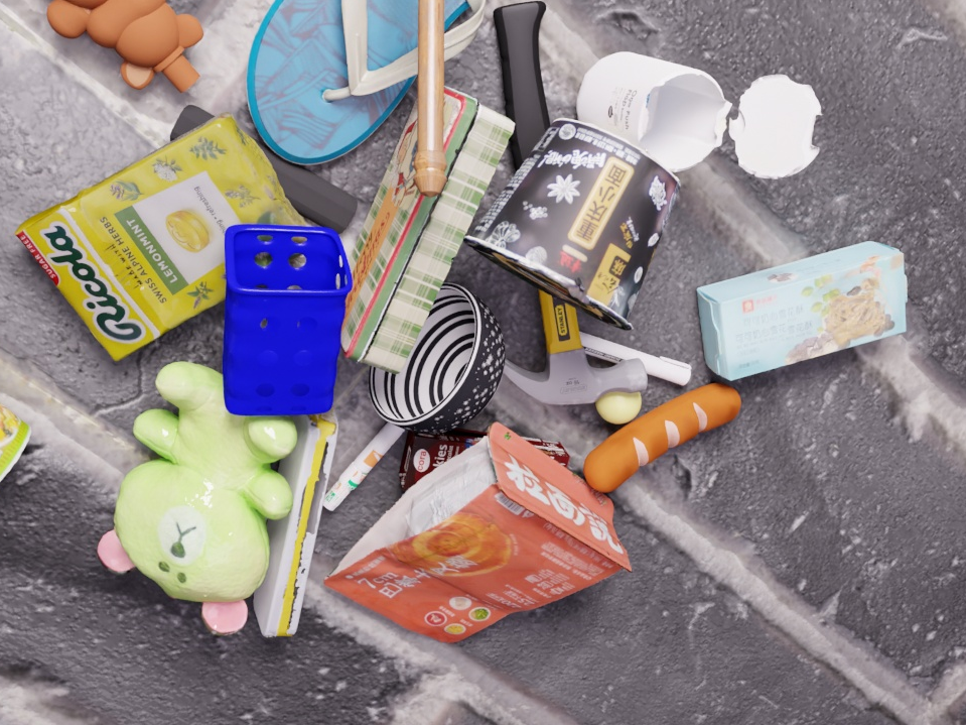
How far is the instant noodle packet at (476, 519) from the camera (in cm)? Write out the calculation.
Endpoints: (325, 583), (629, 562)
Real size ≈ 26.5 cm
Apparent size = √((629 - 325)² + (583 - 562)²) = 305 px
Focal length ≈ 920 px
Depth = focal length · real size / apparent size = 920 · 26.5 / 305 = 79.9 cm
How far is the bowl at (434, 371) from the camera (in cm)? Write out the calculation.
Endpoints: (486, 304), (385, 421)
Real size ≈ 12.4 cm
Apparent size = √((486 - 385)² + (421 - 304)²) = 155 px
Depth = focal length · real size / apparent size = 920 · 12.4 / 155 = 73.6 cm
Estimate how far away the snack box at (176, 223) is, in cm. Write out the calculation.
Endpoints: (60, 293), (274, 169)
Real size ≈ 18.4 cm
Apparent size = √((274 - 60)² + (293 - 169)²) = 247 px
Depth = focal length · real size / apparent size = 920 · 18.4 / 247 = 68.5 cm
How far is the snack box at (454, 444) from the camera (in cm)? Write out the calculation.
Endpoints: (398, 472), (564, 447)
Real size ≈ 14.8 cm
Apparent size = √((564 - 398)² + (472 - 447)²) = 168 px
Depth = focal length · real size / apparent size = 920 · 14.8 / 168 = 81.0 cm
